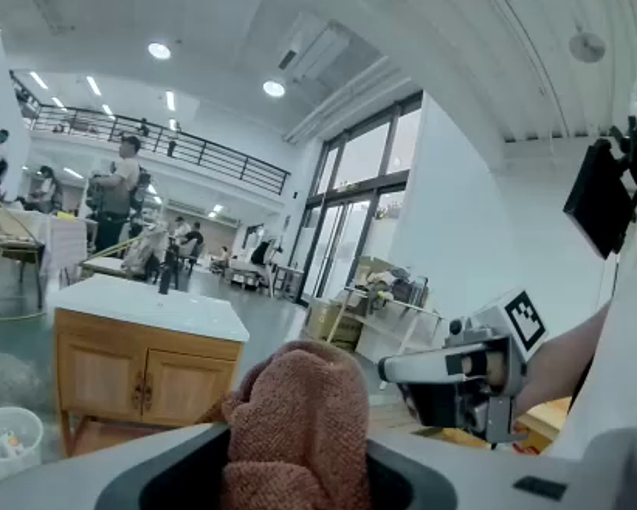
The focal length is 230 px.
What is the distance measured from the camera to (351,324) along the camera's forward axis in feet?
9.21

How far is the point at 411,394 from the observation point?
0.23 m

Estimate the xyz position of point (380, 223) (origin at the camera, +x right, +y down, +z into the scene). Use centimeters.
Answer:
(100.8, -51.5, 394.3)

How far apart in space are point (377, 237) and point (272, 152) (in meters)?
4.17

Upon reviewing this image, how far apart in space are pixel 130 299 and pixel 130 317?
15.1cm

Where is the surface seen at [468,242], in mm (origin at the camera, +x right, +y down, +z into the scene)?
(1511, -173, 2292)

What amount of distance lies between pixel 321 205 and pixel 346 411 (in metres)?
5.57

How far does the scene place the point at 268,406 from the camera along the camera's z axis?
81mm

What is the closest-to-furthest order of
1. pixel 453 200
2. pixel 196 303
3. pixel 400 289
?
1. pixel 196 303
2. pixel 400 289
3. pixel 453 200

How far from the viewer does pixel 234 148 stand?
19.451ft

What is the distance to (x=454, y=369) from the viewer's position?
20.6 cm

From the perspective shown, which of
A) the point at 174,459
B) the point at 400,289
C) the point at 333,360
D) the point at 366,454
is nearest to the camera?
the point at 174,459

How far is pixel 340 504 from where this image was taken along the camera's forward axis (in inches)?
2.27

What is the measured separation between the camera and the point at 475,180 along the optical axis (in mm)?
2433

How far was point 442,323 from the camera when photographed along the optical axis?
2.02 meters

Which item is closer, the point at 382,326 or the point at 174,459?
the point at 174,459

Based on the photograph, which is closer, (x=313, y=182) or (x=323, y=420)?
(x=323, y=420)

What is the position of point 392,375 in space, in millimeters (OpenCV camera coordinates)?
(79, 117, 215)

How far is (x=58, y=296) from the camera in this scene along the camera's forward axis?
1.296ft

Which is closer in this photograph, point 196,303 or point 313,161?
point 196,303

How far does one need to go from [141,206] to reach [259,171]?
4.67m

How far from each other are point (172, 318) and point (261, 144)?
659.6cm

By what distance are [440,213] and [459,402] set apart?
2.82 metres
